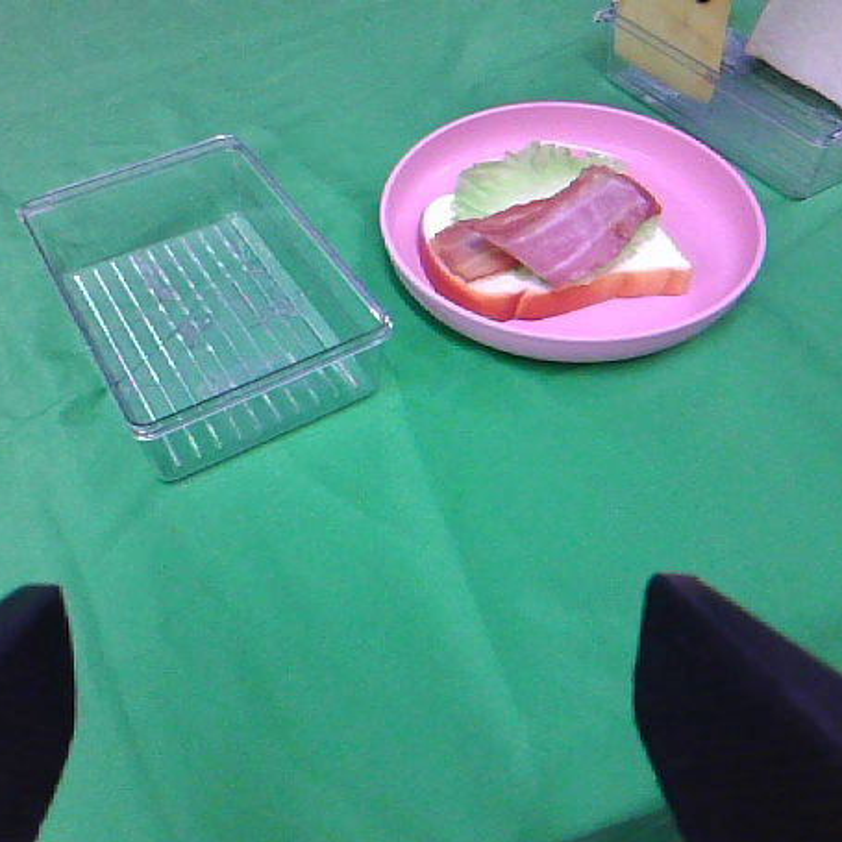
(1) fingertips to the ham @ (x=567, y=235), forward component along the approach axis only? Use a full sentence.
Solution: The forward distance from the fingertips along the tool axis to the ham @ (x=567, y=235) is 39.1cm.
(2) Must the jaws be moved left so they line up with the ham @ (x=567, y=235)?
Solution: nope
